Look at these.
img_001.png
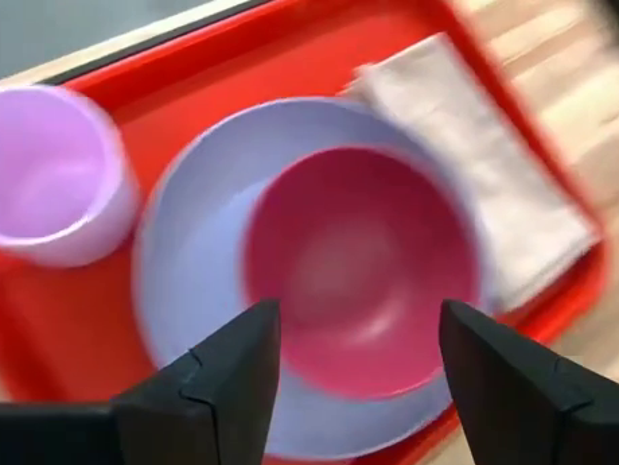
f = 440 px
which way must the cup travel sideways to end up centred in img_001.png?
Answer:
Right
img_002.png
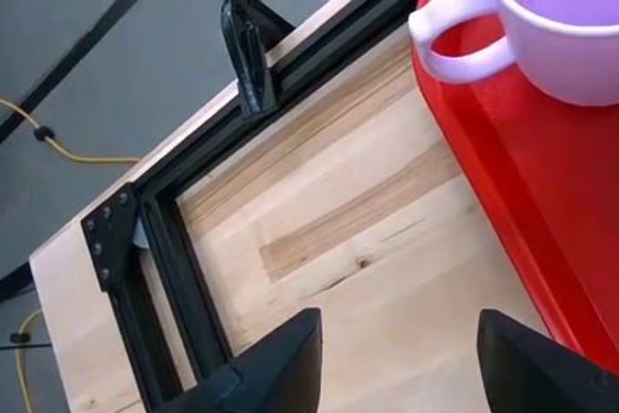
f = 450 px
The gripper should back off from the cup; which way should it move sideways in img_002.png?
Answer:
Left
